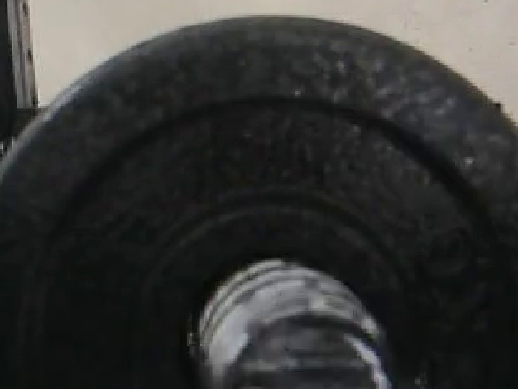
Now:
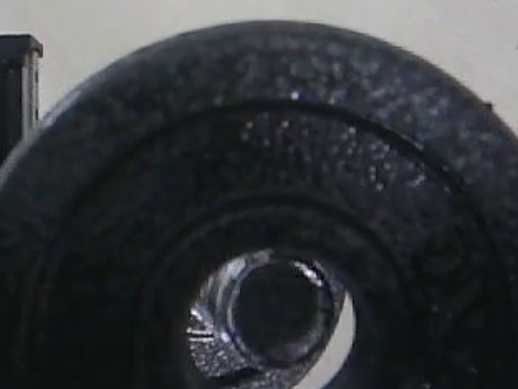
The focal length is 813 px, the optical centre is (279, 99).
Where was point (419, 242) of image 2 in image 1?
moved
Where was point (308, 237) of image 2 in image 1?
moved
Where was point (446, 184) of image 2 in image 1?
moved
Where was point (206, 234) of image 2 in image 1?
moved
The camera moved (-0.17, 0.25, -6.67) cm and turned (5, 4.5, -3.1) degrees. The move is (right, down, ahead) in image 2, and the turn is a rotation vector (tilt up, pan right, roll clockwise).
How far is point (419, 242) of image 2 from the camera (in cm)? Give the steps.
In image 1: it moved, so can't triangulate
Depth ~ 9.6 cm
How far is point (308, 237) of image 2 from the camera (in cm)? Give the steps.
In image 1: it moved, so can't triangulate
Depth ~ 9.5 cm
